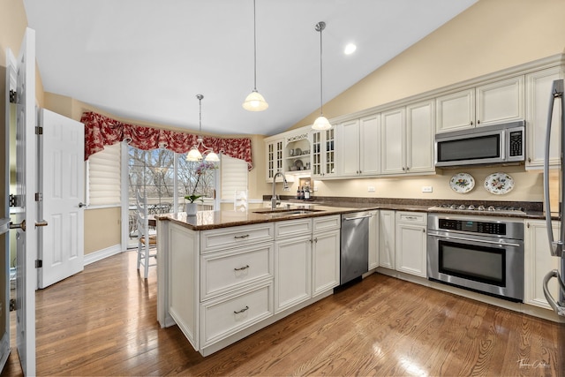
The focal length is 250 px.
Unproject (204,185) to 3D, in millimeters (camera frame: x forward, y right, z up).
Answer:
(5312, -1660, 56)

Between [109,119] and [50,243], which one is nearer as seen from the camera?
[50,243]

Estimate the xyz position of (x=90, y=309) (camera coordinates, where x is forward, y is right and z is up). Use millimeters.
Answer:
(2301, -1767, -1113)

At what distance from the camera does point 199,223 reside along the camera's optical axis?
1.67m

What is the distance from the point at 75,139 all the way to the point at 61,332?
2.38 meters

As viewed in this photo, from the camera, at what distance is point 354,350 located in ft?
5.75

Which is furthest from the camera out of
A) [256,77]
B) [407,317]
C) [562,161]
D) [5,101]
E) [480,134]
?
[256,77]

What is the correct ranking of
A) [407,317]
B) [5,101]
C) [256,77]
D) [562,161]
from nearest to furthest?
1. [562,161]
2. [5,101]
3. [407,317]
4. [256,77]

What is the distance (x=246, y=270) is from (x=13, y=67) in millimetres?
2070

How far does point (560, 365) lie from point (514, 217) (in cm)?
175

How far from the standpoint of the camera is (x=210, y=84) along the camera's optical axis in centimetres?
367

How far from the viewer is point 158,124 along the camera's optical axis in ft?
15.0

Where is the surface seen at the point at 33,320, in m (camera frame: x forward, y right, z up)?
(1.34, -1.34, -0.71)

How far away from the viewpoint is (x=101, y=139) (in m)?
3.75

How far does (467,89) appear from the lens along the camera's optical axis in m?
2.83

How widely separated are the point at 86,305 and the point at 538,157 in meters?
4.51

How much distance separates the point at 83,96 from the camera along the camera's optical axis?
11.4 feet

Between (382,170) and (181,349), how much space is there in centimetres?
313

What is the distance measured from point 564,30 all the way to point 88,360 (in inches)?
195

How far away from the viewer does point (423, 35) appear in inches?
135

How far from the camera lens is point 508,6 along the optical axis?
2.81 meters

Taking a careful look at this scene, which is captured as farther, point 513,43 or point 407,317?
point 513,43
